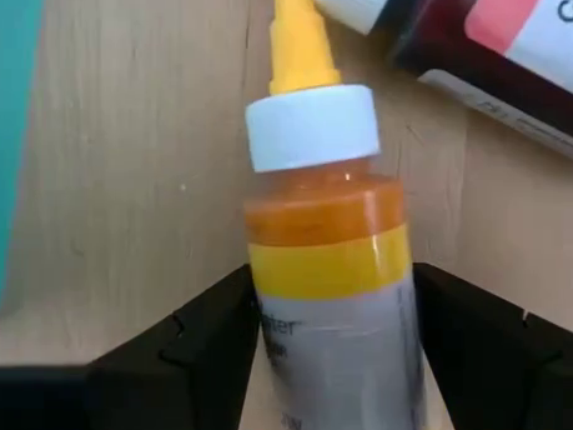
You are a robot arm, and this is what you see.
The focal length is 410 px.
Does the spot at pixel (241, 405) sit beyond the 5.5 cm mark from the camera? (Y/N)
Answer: Y
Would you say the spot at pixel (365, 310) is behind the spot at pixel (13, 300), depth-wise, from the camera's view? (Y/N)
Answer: N
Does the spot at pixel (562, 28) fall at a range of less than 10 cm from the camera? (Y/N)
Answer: Y
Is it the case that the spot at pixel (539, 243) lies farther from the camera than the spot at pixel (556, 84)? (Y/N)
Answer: Y
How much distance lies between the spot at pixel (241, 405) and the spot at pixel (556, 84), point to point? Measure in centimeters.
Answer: About 8.9 cm
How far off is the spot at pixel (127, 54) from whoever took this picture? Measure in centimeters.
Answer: About 9.0 cm
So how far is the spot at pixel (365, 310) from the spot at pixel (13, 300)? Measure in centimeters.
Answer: About 8.2 cm
